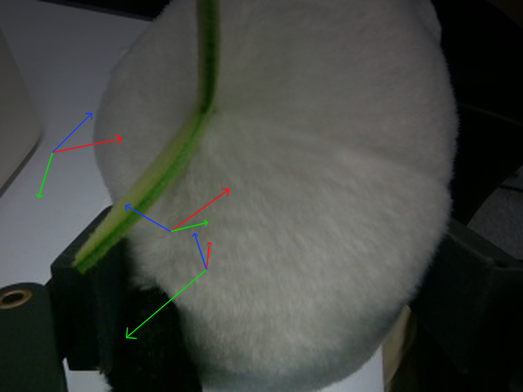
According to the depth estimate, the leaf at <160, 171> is 6.7 cm from the camera.
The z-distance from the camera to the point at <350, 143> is 6.5 cm.
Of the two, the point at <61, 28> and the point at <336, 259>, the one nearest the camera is the point at <336, 259>.
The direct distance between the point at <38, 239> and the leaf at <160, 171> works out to 25.7 cm.
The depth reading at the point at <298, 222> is 6.6 cm.
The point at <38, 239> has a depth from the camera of 26.7 cm.
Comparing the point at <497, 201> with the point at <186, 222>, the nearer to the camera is the point at <186, 222>.
